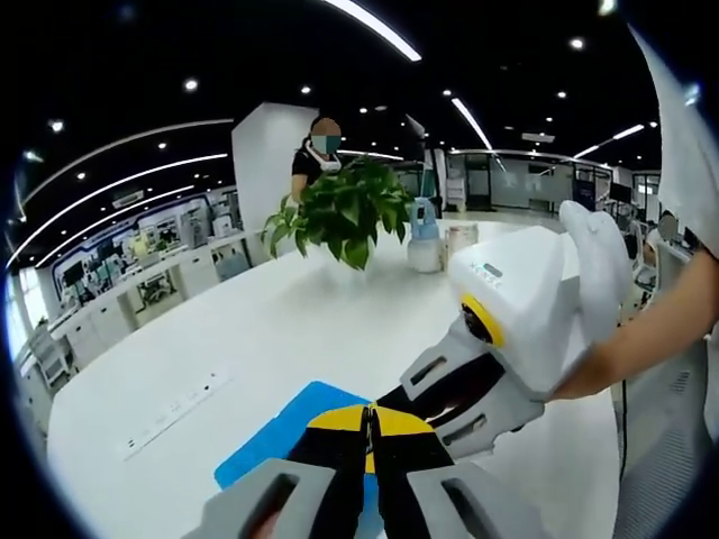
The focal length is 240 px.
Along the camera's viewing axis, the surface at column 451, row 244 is 59.8 centimetres out.
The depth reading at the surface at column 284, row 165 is 257.4 centimetres.
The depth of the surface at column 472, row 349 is 13.0 centimetres.
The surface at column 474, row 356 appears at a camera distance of 12.6 centimetres.
